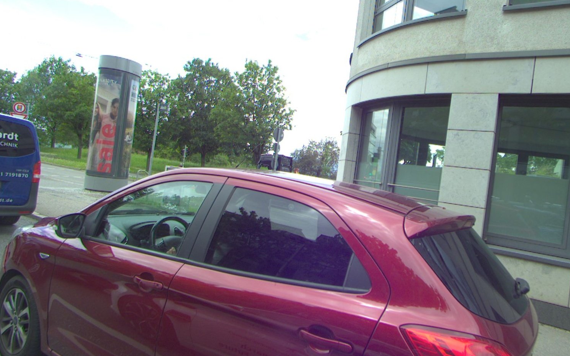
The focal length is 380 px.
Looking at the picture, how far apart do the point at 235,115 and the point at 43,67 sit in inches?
1576

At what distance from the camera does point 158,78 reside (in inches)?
1547

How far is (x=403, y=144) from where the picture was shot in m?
5.93

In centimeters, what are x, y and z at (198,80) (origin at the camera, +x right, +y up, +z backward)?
(-912, 1002, -4107)

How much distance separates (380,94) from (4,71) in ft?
196

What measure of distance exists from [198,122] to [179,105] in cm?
256

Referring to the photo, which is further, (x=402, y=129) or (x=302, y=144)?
(x=302, y=144)

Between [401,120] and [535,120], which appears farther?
[535,120]

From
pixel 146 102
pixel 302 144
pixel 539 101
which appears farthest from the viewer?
pixel 302 144

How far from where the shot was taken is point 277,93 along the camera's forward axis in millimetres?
32295

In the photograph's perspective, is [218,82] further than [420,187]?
Yes

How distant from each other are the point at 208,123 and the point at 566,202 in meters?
38.5

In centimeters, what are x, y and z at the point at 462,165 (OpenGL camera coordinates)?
(246, 17, -504)

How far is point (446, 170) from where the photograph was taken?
516cm

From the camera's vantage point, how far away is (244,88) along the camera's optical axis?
33905 millimetres

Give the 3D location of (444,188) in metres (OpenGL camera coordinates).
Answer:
(2.25, -0.14, -5.18)

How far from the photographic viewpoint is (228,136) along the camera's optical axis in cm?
3669

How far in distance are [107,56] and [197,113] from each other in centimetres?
2916

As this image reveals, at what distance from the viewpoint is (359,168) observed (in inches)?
279

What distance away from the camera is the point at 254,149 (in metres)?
34.9

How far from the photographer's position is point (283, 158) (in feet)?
98.9

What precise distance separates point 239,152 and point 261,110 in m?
10.7

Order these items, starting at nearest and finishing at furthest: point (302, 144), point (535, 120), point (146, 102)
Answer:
1. point (535, 120)
2. point (146, 102)
3. point (302, 144)
